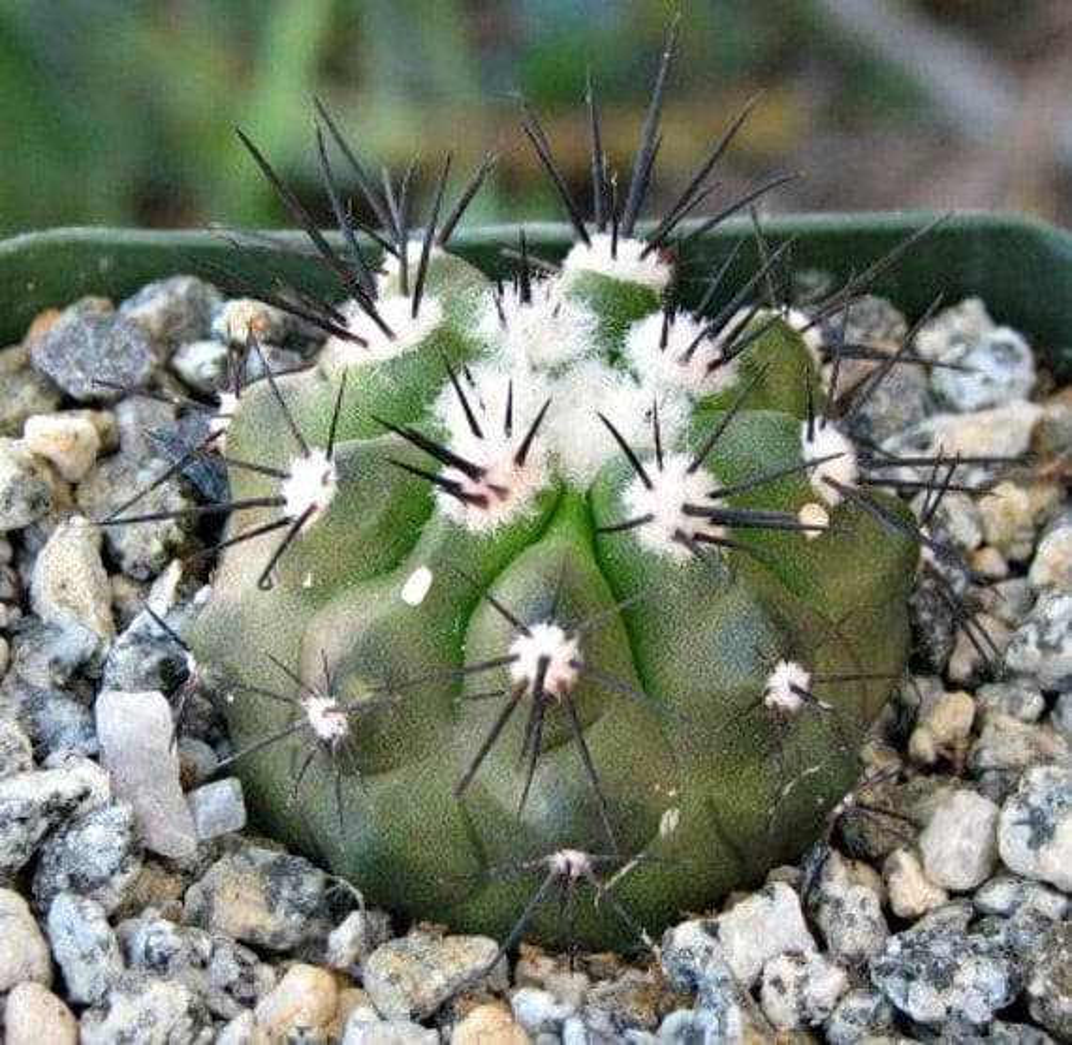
<question>Guess how far the gray pebble at pixel (145, 767) is from the lens. Give it in centimeters. Format: JSON</question>
<answer>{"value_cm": 22.8}</answer>
<question>Okay, the spot at (892, 303) versus the speckled stone at pixel (262, 899): which one's closer to the camera? Format: JSON</question>
<answer>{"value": "speckled stone at pixel (262, 899)"}</answer>
<question>For this image, determine the depth of the spot at (1007, 822). Give it in centimeters. Format: JSON</question>
<answer>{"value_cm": 22.8}</answer>
<question>Find the distance between the spot at (623, 406) and the camera. Give it in centimeters. Format: JSON</question>
<answer>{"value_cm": 22.3}</answer>
<question>From where this photo was taken, how far away is the spot at (93, 675), in centimeters? Format: JSON</question>
<answer>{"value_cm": 24.0}</answer>
<question>Not the pixel distance, the real one: how far is the gray pebble at pixel (145, 767) from the speckled stone at pixel (262, 899), in centimeters? Format: JSON</question>
<answer>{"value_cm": 1.3}</answer>
